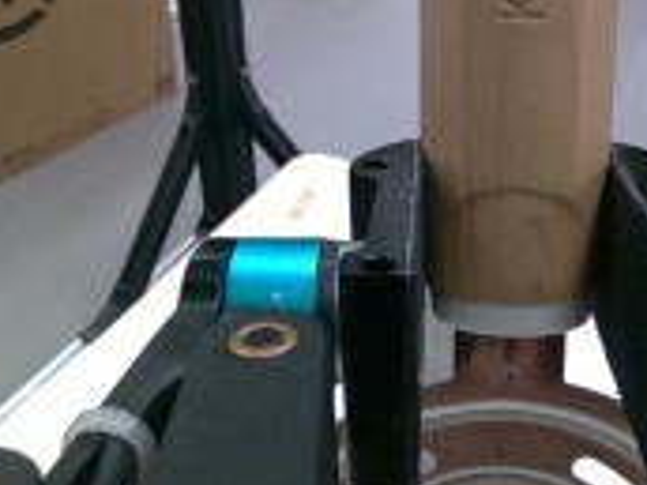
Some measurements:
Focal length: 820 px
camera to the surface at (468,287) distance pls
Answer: 4 inches from the camera.
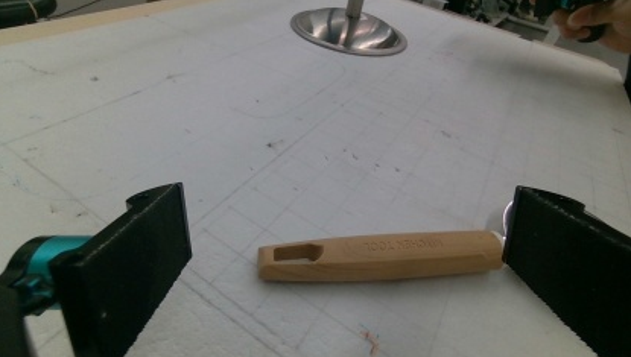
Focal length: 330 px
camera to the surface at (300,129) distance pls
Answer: 10 inches from the camera.
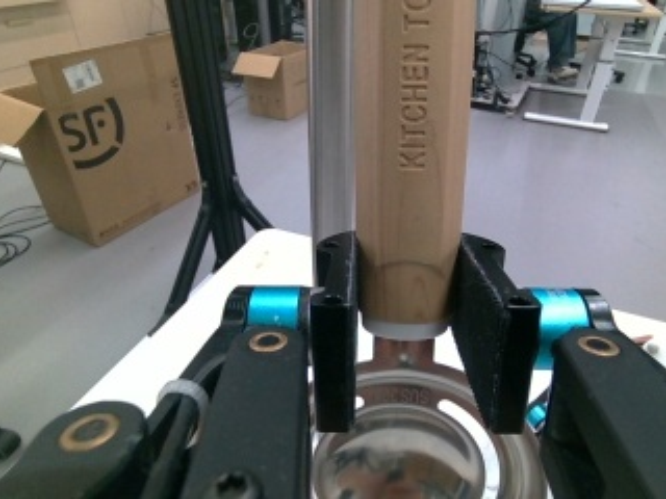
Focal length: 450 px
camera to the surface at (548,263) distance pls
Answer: 63 inches from the camera.
